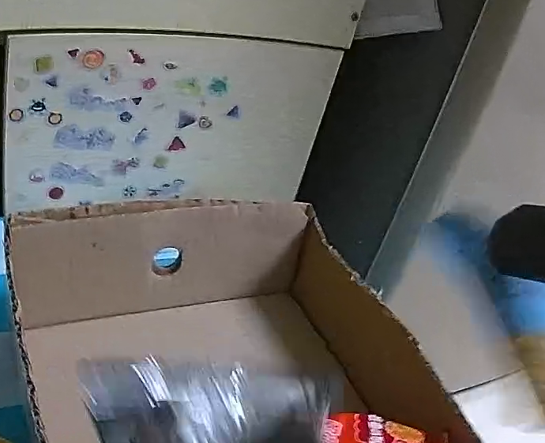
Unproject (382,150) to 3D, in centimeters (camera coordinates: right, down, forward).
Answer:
(10.4, -6.9, 55.1)

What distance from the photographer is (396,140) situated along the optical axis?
536 mm

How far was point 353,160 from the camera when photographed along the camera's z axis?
1.905 feet

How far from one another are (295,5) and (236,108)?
0.308ft

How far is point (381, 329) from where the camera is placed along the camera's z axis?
1.060 feet

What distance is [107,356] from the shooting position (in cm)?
31.5

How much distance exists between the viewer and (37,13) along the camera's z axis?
1.105ft

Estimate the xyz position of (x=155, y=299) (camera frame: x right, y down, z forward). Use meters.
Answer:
(-0.071, 0.047, 0.349)

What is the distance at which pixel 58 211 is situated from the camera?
0.967 ft

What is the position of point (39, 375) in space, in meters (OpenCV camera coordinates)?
(-0.126, 0.080, 0.292)

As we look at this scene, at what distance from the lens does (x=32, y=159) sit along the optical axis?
15.58 inches

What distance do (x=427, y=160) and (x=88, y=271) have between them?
31.4cm

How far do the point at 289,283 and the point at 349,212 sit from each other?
0.698 feet

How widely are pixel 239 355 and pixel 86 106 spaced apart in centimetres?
20.3

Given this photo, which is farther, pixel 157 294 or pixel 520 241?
pixel 157 294

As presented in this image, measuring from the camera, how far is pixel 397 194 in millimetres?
540

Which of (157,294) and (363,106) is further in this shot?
(363,106)

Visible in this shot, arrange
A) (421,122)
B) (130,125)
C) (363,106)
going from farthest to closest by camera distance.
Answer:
1. (363,106)
2. (421,122)
3. (130,125)

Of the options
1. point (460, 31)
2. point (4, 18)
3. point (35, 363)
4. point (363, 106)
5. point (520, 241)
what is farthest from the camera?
point (363, 106)

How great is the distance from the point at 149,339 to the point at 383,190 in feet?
0.98

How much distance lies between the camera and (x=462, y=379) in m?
0.75

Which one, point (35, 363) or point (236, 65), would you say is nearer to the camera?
point (35, 363)

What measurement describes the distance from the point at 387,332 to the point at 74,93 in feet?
0.84
